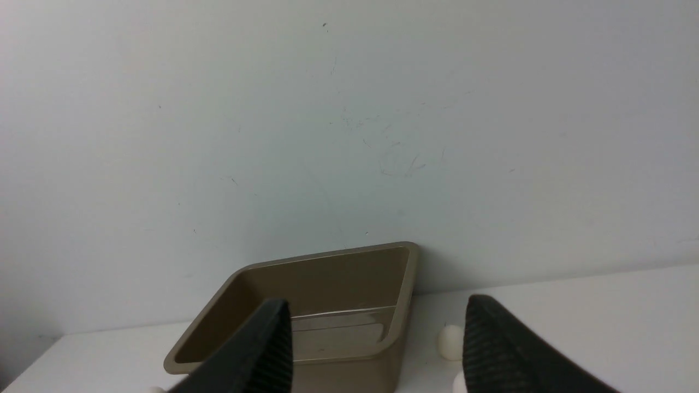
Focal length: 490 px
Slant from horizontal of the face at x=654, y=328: 0 deg
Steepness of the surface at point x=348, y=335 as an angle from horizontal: 1 deg
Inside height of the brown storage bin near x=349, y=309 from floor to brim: 0.09 m
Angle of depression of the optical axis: 21 deg
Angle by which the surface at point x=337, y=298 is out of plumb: 8 deg
